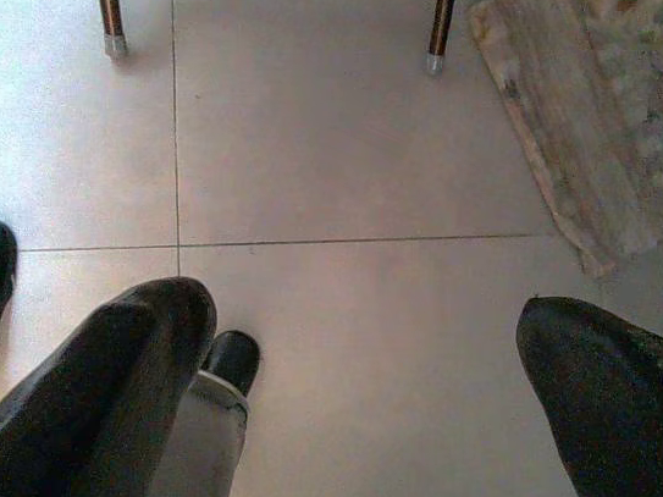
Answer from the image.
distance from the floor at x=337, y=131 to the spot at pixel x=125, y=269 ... 32 cm
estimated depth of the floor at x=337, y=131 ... 65 cm
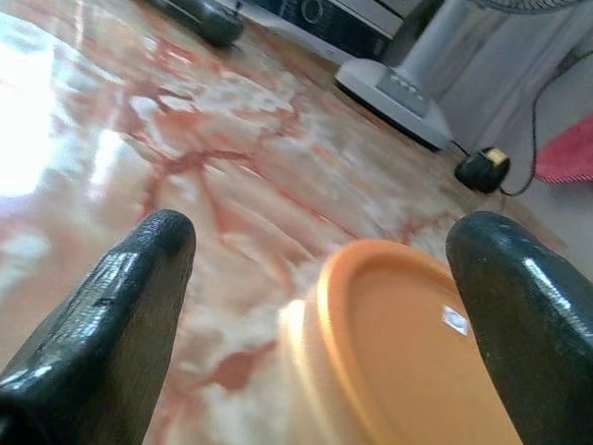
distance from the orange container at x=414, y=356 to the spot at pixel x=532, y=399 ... 8 cm
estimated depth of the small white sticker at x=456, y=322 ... 18 cm
